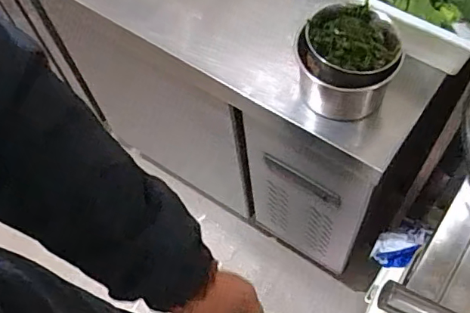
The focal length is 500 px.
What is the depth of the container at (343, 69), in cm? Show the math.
Opposite edges: (349, 4), (349, 122)
Actual size ≈ 17.7 cm
Size in pixels = 122 - 4 = 118 px
Distance from the camera = focal length × actual size / size in pixels = 500 × 17.7 / 118 = 75.0 cm
